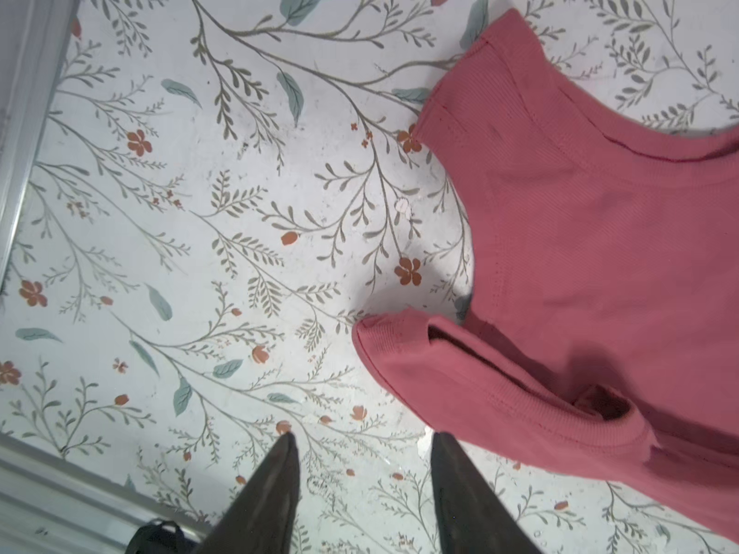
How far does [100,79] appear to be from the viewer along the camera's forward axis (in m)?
0.179

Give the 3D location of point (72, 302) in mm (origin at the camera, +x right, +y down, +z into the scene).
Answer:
(-201, 16, 209)

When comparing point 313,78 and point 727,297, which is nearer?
point 313,78

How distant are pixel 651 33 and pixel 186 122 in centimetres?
26.9

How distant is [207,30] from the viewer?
0.565 feet

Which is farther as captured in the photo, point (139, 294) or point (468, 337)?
point (139, 294)

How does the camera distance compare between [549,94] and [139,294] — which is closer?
[549,94]

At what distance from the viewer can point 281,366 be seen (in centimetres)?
21.9

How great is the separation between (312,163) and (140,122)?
103mm

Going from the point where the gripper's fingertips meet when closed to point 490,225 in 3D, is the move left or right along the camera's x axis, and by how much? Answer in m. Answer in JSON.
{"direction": "right", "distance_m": 0.077}

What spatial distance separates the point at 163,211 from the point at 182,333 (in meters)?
0.077

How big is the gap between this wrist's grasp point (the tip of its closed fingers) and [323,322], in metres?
0.123

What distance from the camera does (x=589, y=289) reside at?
0.206 m

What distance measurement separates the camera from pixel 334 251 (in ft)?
0.658

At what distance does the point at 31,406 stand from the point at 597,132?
0.422 m

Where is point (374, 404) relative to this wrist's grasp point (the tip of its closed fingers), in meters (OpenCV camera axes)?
(0.004, 0.036, 0.132)

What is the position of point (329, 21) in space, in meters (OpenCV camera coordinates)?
(-0.022, -0.133, 0.171)

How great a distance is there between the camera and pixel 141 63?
0.176 metres

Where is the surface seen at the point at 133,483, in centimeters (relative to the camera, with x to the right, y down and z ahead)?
(-18.5, 15.2, 24.3)

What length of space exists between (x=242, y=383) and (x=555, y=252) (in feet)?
0.752

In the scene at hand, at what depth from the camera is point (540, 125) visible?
183mm

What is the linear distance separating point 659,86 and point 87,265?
0.366 m

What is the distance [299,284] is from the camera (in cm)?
20.6

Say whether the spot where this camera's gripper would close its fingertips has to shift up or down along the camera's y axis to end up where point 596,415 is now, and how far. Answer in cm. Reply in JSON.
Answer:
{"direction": "down", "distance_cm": 3.1}

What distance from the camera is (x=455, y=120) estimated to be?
0.173 metres
